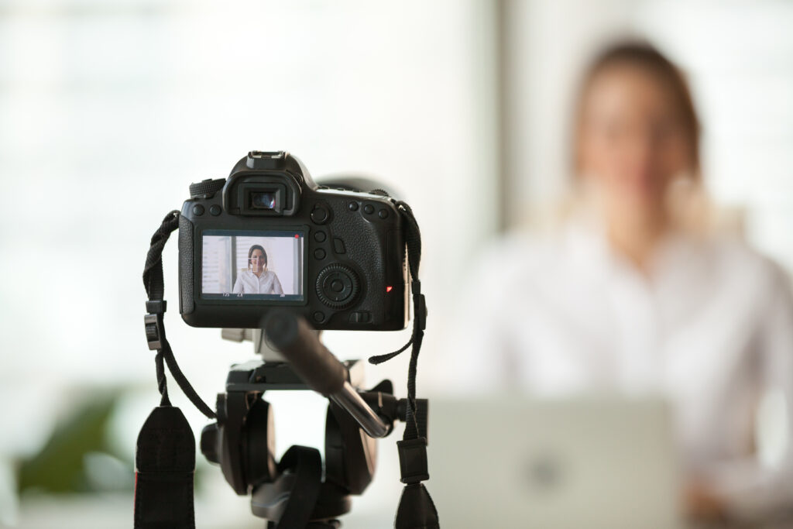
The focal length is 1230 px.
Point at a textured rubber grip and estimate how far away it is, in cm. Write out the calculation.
Location: (304, 352)
Edges: (269, 313), (340, 390)
Size in pixels = sqrt((340 - 269)**2 + (390 - 313)**2) = 105 px
True size ~ 5.6 cm
Depth = focal length * true size / size in pixels = 1230 * 5.6 / 105 = 65.6 cm
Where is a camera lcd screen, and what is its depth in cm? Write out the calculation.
Location: (252, 265)
Edges: (201, 264), (302, 266)
Size in pixels = sqrt((302 - 201)**2 + (266 - 264)**2) = 101 px
True size ~ 6.2 cm
Depth = focal length * true size / size in pixels = 1230 * 6.2 / 101 = 75.5 cm
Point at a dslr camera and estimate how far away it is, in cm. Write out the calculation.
Location: (290, 251)
Edges: (180, 233), (406, 269)
Size in pixels = sqrt((406 - 180)**2 + (269 - 233)**2) = 229 px
True size ~ 14.3 cm
Depth = focal length * true size / size in pixels = 1230 * 14.3 / 229 = 76.8 cm
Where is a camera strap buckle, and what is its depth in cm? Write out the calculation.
Location: (155, 324)
Edges: (154, 350), (156, 300)
Size in pixels = sqrt((156 - 154)**2 + (350 - 300)**2) = 50 px
True size ~ 3.2 cm
Depth = focal length * true size / size in pixels = 1230 * 3.2 / 50 = 78.7 cm
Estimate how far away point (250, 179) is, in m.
0.761
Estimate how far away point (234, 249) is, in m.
0.763
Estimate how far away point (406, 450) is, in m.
0.770
